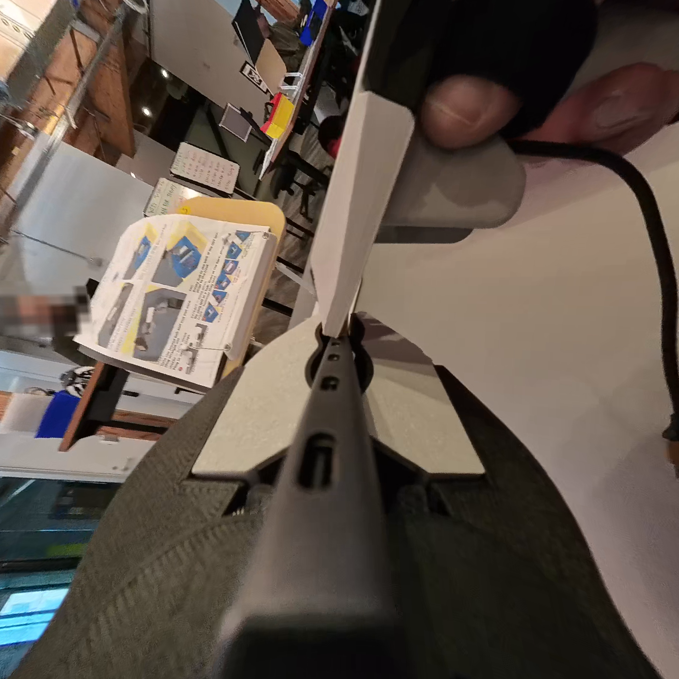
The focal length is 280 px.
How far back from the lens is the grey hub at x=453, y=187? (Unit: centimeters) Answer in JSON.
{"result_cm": 8.0}
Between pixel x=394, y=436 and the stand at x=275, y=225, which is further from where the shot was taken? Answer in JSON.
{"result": "stand at x=275, y=225"}
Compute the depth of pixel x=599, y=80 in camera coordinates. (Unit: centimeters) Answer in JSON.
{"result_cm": 8.3}
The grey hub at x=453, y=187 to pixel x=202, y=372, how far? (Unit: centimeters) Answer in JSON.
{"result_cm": 44.0}
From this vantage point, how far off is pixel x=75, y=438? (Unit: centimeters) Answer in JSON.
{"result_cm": 134.2}
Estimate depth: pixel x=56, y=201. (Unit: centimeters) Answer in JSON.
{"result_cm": 362.8}
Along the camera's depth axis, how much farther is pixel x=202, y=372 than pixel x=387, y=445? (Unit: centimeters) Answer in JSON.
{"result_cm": 36.7}
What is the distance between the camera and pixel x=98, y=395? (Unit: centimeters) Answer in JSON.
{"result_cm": 138.8}
